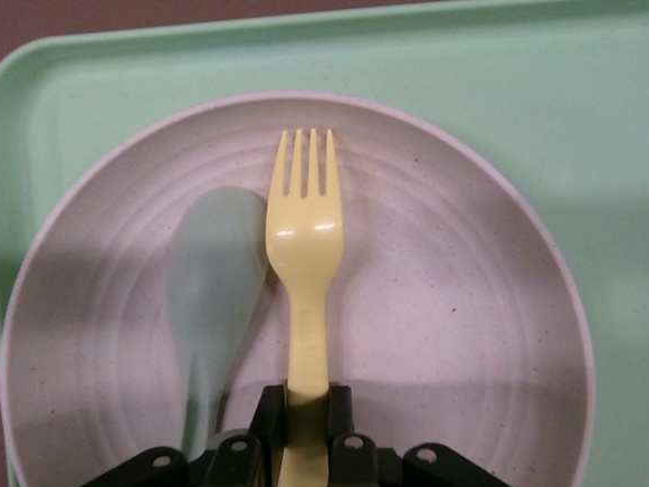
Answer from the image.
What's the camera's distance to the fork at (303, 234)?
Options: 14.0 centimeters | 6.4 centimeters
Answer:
14.0 centimeters
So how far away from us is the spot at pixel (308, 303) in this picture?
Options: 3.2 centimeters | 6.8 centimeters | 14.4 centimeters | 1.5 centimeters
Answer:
14.4 centimeters
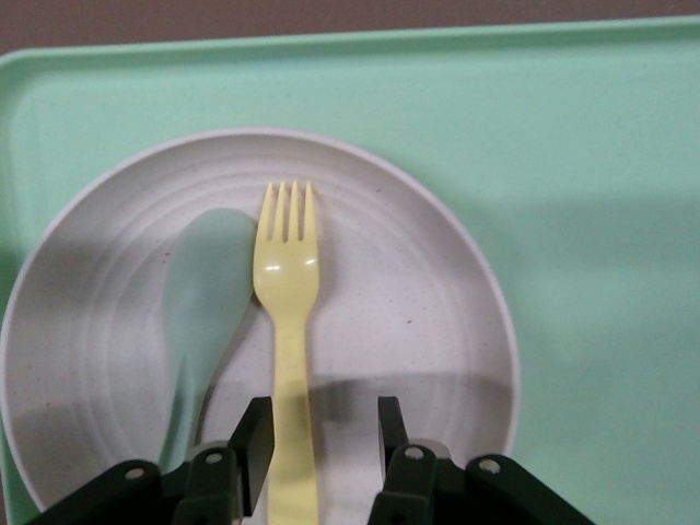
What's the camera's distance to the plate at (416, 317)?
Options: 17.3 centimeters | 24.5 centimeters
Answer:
17.3 centimeters
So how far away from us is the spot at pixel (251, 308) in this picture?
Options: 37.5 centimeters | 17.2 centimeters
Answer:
17.2 centimeters
